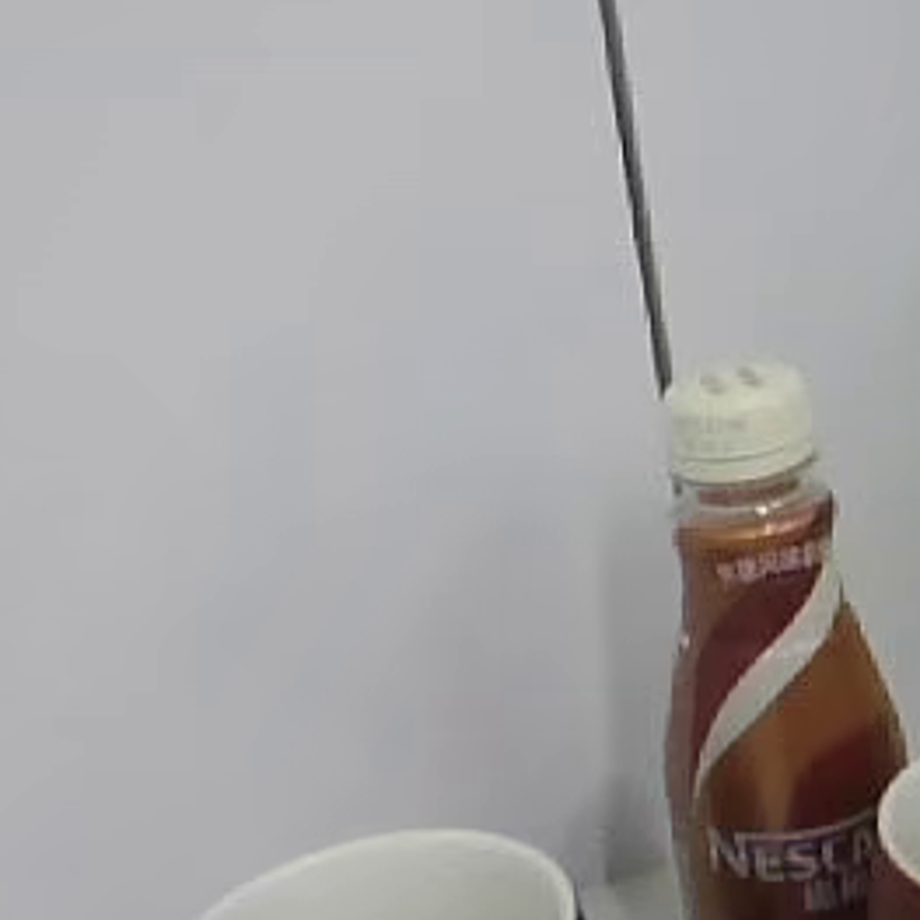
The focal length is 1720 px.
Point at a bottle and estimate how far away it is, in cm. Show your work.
Pixel: (788, 746)
Edge pixels: (673, 696), (886, 696)
Size in pixels = 886 - 673 = 213 px
True size ≈ 4.8 cm
Depth = focal length * true size / size in pixels = 1720 * 4.8 / 213 = 38.8 cm
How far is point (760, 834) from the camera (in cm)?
38.2
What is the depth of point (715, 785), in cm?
38.5
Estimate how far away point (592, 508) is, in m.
0.460
